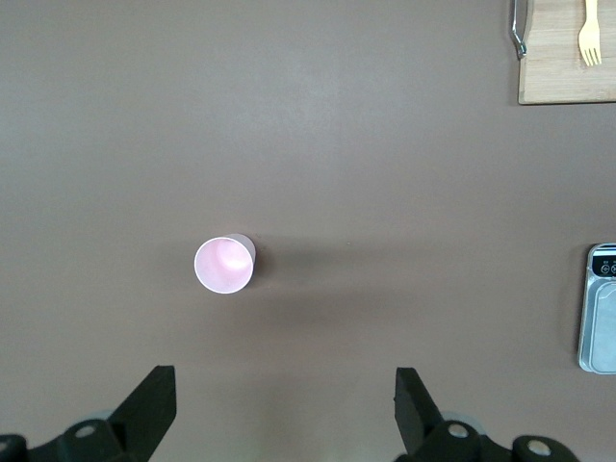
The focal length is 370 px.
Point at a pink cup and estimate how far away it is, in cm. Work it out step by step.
Position in the image: (225, 259)
Endpoints: (194, 263), (253, 263)
Apparent span = 253 - 194 = 59 px
Physical span ≈ 8.7 cm
Depth = focal length × physical span / apparent span = 370 × 8.7 / 59 = 54.6 cm
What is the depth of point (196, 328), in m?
0.590
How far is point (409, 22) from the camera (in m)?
0.502
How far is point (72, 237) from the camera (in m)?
0.563
